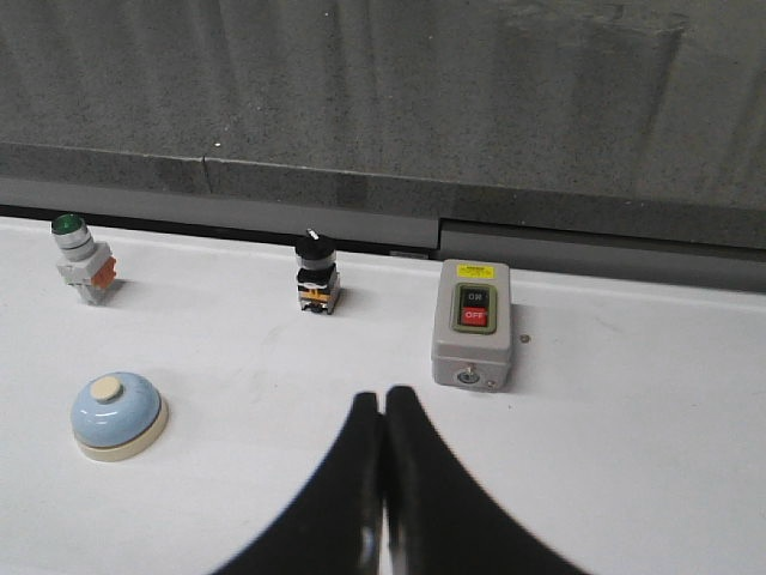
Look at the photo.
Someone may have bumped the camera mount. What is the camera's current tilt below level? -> 41 degrees
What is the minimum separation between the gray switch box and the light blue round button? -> 19.7 centimeters
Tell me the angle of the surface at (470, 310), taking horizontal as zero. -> 4 degrees
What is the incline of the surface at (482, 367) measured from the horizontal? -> 89 degrees
